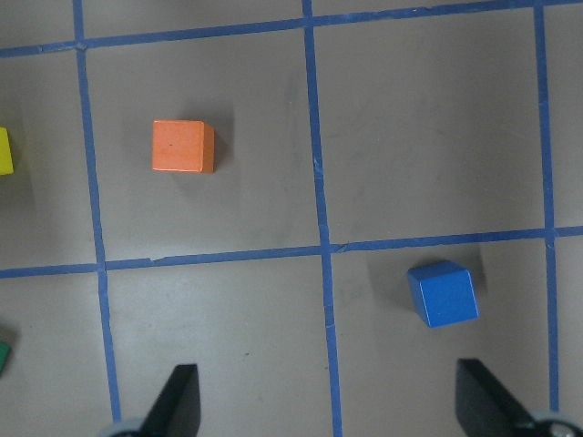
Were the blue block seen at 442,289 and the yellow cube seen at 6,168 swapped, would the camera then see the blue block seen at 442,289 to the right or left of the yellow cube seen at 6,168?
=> Left.
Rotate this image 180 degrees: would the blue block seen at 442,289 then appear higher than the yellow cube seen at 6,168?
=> Yes.
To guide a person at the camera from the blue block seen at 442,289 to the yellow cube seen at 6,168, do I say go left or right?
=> Left.
